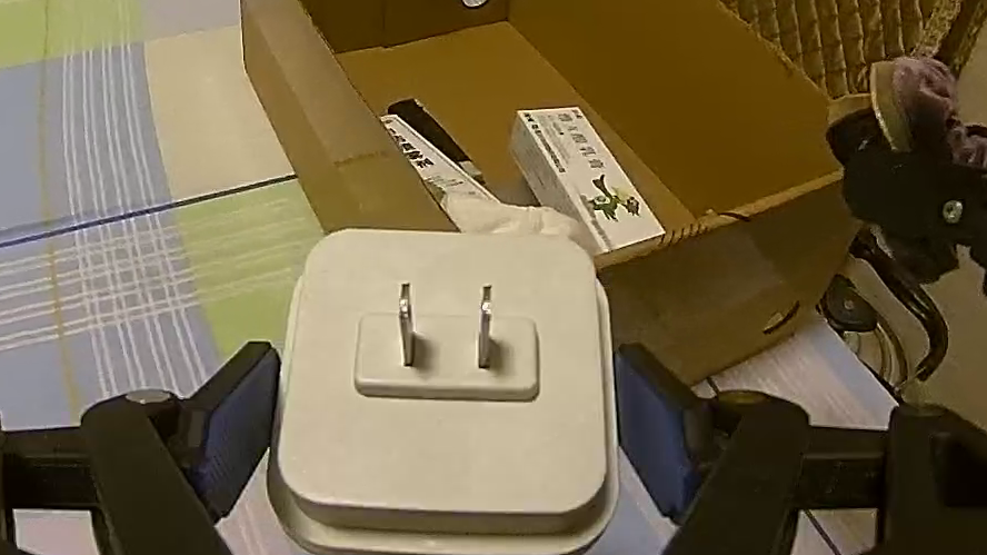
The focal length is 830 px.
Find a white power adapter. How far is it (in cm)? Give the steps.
Position in the image: (448, 426)
Edges: (280, 394), (612, 403)
Size in the image = sqrt((612 - 280)^2 + (403 - 394)^2) = 332 px
True size: about 5.3 cm
Depth = focal length * true size / size in the image = 830 * 5.3 / 332 = 13.2 cm
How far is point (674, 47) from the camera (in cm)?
46.7
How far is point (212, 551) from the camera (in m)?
0.07
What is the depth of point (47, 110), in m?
0.50
